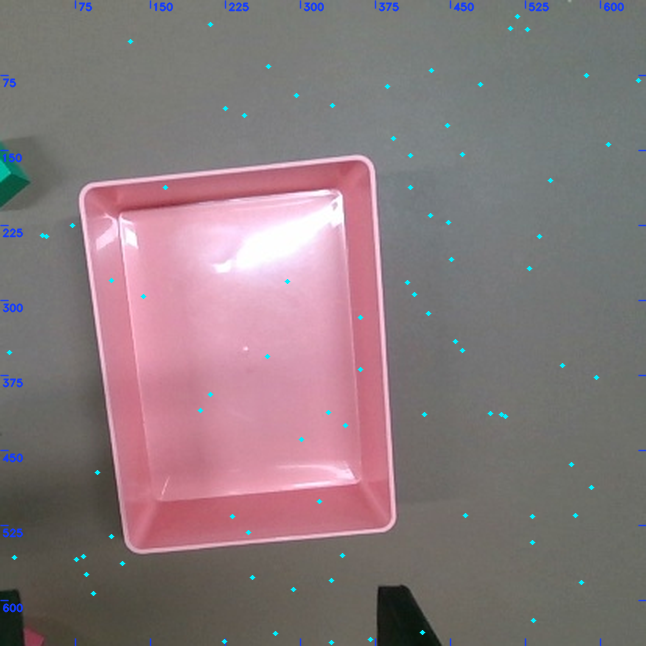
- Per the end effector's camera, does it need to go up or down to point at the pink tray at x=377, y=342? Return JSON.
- {"result": "up"}
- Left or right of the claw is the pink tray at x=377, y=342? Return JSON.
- {"result": "right"}
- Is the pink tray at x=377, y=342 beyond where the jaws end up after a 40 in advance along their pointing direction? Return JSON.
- {"result": false}
